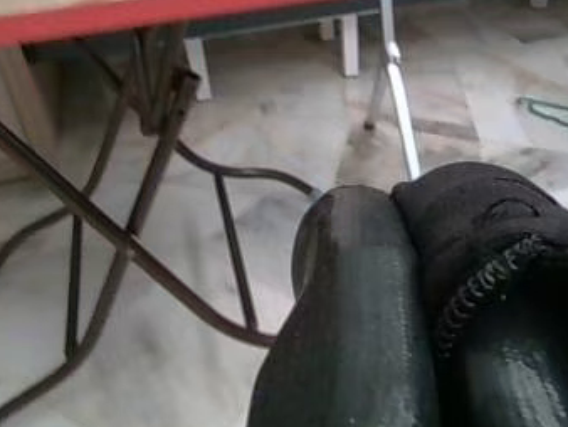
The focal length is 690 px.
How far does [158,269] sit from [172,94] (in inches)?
8.94

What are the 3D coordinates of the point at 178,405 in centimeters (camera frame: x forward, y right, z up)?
(107.8, -15.5, -29.0)

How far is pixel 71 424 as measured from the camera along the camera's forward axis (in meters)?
1.079

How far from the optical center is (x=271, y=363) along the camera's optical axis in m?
0.071

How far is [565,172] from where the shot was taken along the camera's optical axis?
4.634 ft

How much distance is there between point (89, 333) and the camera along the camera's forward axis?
95.4 cm

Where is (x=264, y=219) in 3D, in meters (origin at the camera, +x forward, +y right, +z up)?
(1.395, -0.036, -0.011)

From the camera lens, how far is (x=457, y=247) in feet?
0.241

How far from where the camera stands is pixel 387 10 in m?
1.207

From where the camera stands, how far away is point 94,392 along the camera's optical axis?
3.676 feet

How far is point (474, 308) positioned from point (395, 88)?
48.07 inches

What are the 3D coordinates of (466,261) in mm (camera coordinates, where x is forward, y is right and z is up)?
(70, 19, -5)

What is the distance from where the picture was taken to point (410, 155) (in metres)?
1.264

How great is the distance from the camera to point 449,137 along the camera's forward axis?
5.159 feet
